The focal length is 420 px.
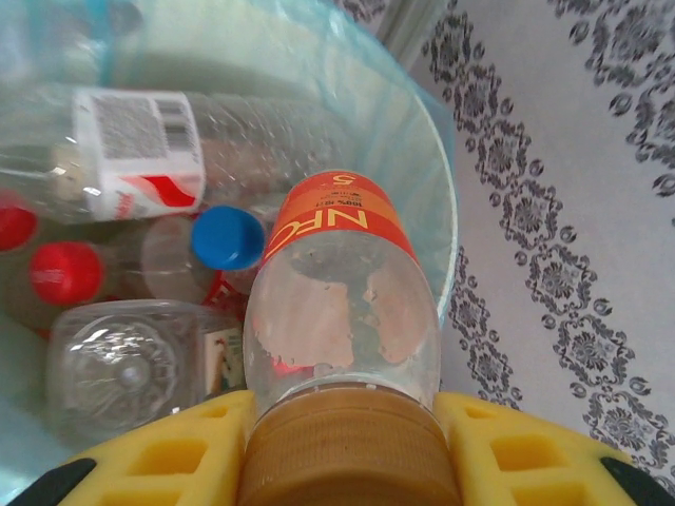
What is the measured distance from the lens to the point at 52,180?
0.196 m

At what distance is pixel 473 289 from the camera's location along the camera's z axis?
43.9 cm

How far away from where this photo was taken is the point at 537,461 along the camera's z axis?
0.234ft

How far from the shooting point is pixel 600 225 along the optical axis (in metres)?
0.294

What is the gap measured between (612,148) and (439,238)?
16.0 centimetres

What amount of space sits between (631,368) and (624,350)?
0.013 metres

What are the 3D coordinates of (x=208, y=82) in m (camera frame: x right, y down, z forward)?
(-0.090, -0.121, 0.286)

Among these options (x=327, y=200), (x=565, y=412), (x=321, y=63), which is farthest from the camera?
(x=565, y=412)

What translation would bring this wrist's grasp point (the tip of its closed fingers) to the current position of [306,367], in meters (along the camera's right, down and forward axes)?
(-0.008, -0.010, 0.001)

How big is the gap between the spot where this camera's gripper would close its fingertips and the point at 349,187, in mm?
87

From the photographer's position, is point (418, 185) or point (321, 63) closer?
point (418, 185)

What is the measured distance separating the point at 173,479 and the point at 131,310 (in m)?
0.119

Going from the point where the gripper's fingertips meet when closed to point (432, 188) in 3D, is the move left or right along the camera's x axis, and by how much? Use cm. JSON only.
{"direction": "right", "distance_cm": 5.2}

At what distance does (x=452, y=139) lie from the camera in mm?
423

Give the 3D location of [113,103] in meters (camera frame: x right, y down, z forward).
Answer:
(-0.107, -0.074, 0.197)

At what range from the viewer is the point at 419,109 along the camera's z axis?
23.2cm

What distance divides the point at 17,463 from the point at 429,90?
0.443 meters

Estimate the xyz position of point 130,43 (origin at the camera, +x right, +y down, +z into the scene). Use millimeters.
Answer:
(-125, -129, 248)

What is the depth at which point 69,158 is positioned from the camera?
19.3 centimetres

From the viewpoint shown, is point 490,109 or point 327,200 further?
point 490,109

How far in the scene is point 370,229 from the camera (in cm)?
12.7

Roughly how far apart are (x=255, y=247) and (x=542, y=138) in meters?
0.253

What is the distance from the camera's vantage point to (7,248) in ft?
0.682

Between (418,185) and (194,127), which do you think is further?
(418,185)

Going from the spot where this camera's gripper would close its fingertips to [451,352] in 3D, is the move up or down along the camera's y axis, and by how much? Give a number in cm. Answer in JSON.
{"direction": "down", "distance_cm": 7.9}

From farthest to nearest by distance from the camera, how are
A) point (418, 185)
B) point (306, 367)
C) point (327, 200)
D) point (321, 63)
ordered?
point (321, 63) → point (418, 185) → point (327, 200) → point (306, 367)

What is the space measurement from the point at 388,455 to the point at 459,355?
1.463ft
